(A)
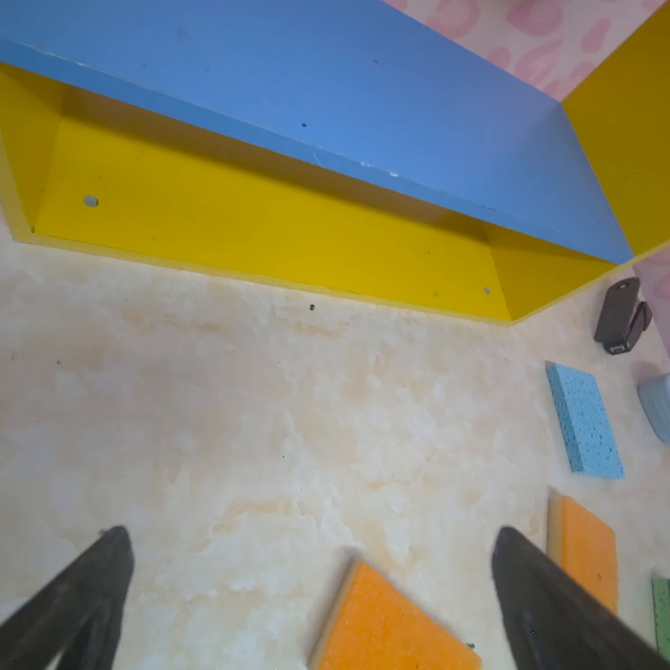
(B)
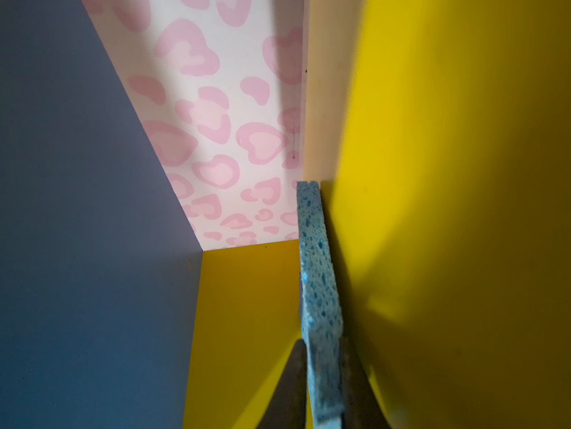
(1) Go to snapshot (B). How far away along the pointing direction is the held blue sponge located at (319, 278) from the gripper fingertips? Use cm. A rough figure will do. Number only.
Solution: 2
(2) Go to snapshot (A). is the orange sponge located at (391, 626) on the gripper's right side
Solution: Yes
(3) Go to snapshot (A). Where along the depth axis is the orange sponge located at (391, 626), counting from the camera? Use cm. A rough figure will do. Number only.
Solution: 25
